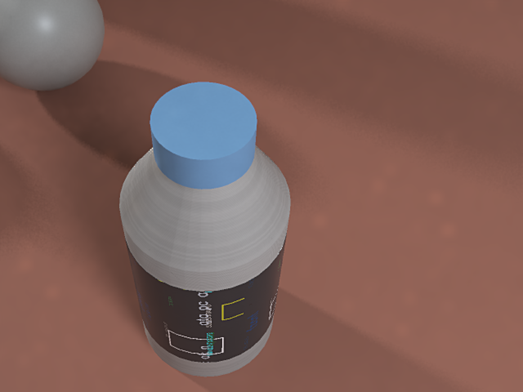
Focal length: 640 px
[INFO] more remote of the surface at <346, 36> and the bottle at <205, 231>: surface at <346, 36>
[INFO] the surface at <200, 134> depth (cm): 17.7
[INFO] the surface at <215, 216> z distance from camera (cm): 18.8
[INFO] the surface at <191, 331>/the surface at <228, 80> closer to camera: surface at <191, 331>
[INFO] depth reading for the surface at <153, 266> (cm): 20.0
